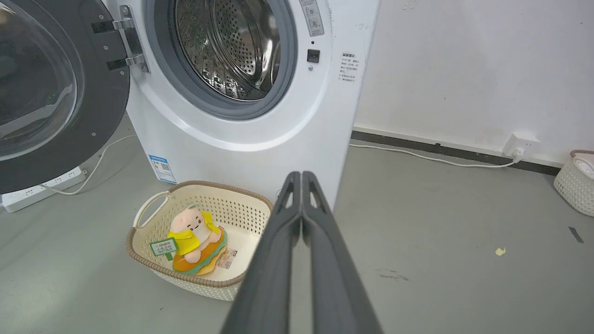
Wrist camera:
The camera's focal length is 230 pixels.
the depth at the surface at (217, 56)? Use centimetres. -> 72.9 centimetres.
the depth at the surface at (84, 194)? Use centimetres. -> 78.0 centimetres.
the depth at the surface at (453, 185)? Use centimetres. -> 86.0 centimetres.
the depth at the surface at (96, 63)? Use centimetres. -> 45.5 centimetres.
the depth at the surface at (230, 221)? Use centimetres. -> 66.7 centimetres.
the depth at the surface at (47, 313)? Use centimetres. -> 48.8 centimetres.
